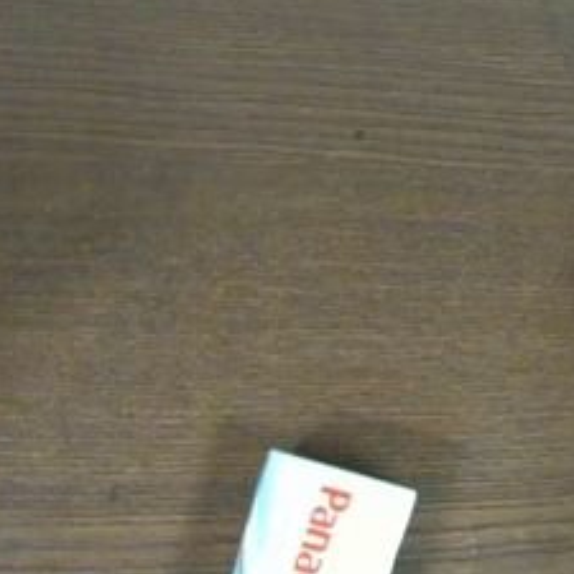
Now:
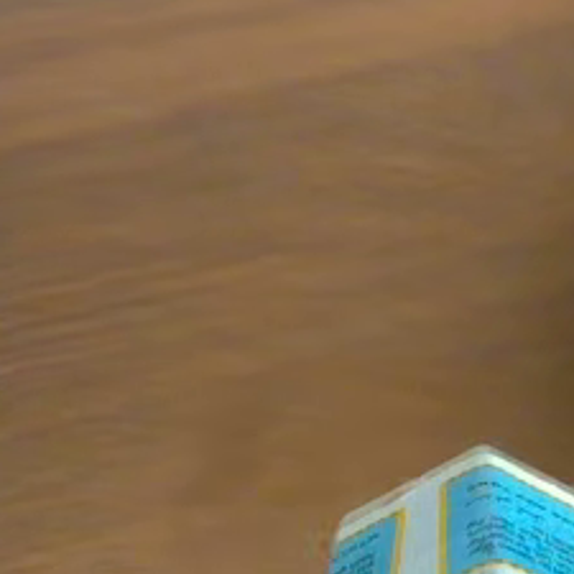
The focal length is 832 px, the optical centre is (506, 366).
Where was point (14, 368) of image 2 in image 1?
[378, 160]
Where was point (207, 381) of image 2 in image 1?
[555, 227]
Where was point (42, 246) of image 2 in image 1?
[428, 62]
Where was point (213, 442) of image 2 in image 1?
[548, 284]
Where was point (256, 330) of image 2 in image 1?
out of view
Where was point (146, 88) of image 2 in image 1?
out of view
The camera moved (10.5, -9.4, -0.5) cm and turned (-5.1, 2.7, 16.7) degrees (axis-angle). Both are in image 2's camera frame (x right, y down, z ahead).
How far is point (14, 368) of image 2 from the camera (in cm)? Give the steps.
Same point in image 1: (378, 160)
Lens distortion: small
With the camera's turn undone = (378, 160) rotated by (5.1, -2.7, -16.7) degrees = (268, 131)
Shift in x = 268 - 14 = 254 px
Pixels from centre = 268 - 506 = -238 px
Depth = (focal length × move right - pixels from centre × move ahead) / shift = (832 × 10.5 - (-238) × (-0.5)) / 254 = (8736 - 119) / 254 = 8617 / 254 = 33.9 cm
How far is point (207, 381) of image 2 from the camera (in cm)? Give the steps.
Same point in image 1: (555, 227)
Lens distortion: small
With the camera's turn undone = (555, 227) rotated by (5.1, -2.7, -16.7) degrees = (463, 148)
Shift in x = 463 - 207 = 256 px
Pixels from centre = 463 - 506 = -43 px
Depth = (focal length × move right - pixels from centre × move ahead) / shift = (832 × 10.5 - (-43) × (-0.5)) / 256 = (8736 - 21.5) / 256 = 8714.5 / 256 = 34.0 cm
